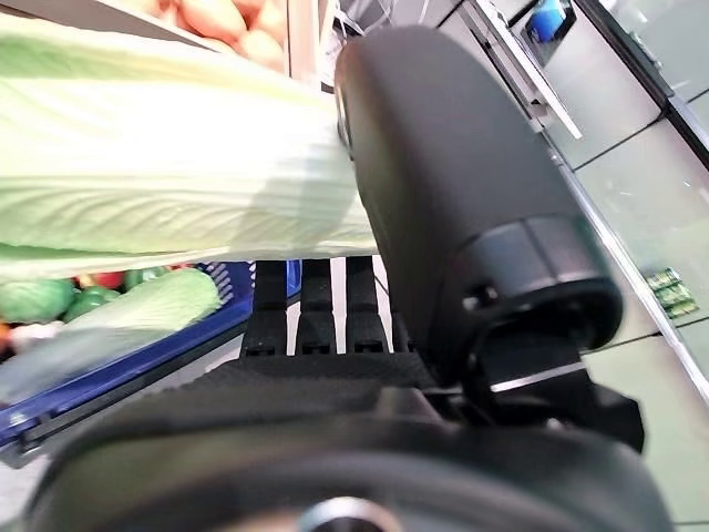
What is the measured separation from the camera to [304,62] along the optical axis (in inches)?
19.86

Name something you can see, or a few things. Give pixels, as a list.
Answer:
- cabbage (167, 176)

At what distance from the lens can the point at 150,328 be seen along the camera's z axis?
477 millimetres

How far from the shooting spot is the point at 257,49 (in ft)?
1.490

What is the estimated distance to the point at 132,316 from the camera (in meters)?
0.471
